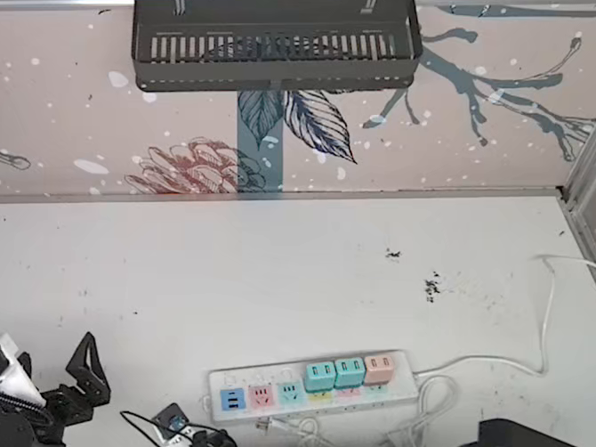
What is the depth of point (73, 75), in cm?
108.4
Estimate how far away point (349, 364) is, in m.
0.92
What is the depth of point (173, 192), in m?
1.26
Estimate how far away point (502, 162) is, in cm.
122.5
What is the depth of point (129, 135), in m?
1.19
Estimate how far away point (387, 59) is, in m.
0.94
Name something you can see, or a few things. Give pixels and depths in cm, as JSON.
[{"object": "black wire basket", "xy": [182, 44], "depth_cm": 95.6}]
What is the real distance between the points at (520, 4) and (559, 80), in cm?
17.5
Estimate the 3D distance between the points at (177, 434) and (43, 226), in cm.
62.0
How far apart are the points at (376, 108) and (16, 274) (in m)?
0.70
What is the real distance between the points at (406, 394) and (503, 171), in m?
0.54
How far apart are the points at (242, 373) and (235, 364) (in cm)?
3.1
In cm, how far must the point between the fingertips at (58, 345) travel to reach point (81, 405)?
10.7
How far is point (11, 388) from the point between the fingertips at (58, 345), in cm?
11.3
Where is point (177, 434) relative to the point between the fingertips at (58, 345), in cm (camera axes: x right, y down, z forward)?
15.8, 8.8, -8.6
